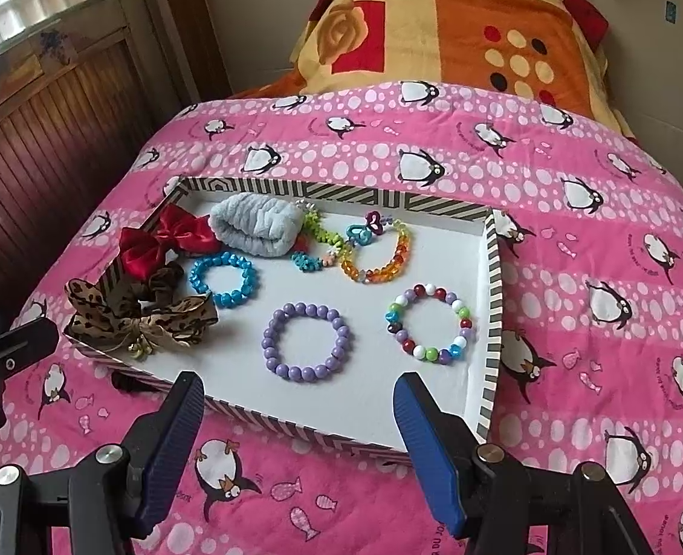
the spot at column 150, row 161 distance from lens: 0.462 m
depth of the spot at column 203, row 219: 0.349 m
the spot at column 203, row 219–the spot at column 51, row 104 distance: 0.389 m
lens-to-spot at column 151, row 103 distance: 0.636 m
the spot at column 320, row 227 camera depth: 0.362 m
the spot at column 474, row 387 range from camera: 0.241 m
